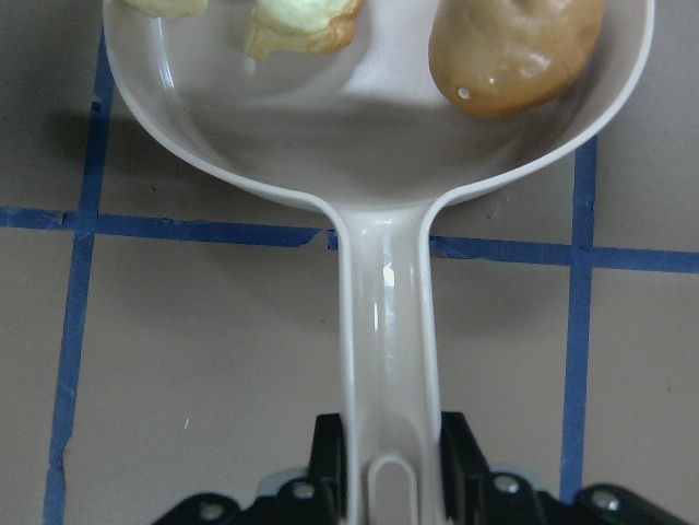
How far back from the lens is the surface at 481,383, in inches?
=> 9 in
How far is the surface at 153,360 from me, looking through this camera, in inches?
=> 9 in
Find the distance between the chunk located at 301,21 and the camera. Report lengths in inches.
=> 9 in
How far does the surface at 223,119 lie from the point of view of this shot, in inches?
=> 9 in
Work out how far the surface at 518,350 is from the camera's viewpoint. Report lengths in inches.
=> 9 in
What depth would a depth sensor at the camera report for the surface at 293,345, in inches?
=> 9 in
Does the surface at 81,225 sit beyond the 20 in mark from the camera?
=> no
